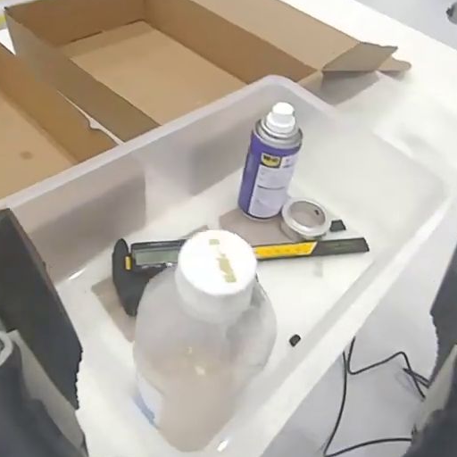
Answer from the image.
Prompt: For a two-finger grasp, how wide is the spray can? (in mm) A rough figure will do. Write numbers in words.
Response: Forty-two millimetres.

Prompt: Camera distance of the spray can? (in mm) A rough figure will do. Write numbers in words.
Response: Three hundred sixty-four millimetres.

